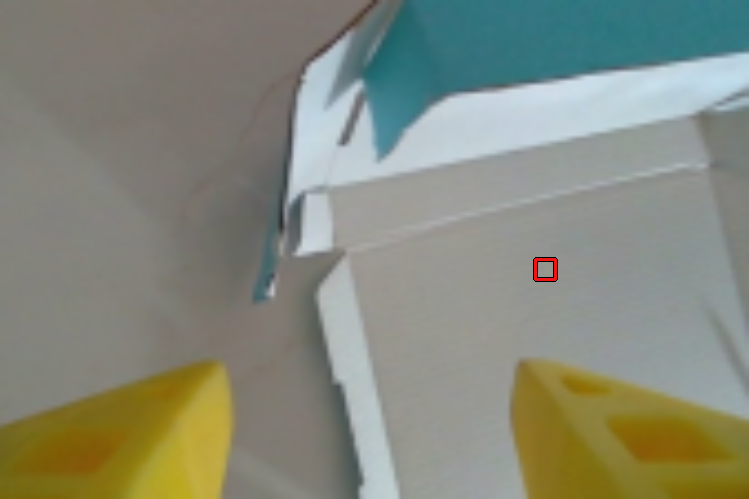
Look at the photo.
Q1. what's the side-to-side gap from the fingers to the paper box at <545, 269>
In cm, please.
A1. Right 8.0 centimetres

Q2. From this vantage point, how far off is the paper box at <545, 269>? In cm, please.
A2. Roughly 25.0 centimetres

